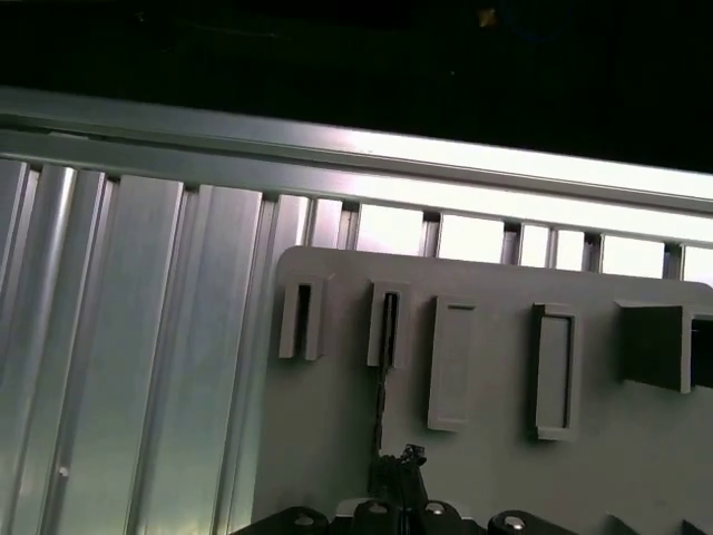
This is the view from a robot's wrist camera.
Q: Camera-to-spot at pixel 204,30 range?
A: 96.8 cm
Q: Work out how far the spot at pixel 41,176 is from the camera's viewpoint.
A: 21.2 cm
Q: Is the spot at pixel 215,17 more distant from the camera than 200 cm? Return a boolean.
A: false
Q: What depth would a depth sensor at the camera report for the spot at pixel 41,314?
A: 20.7 cm
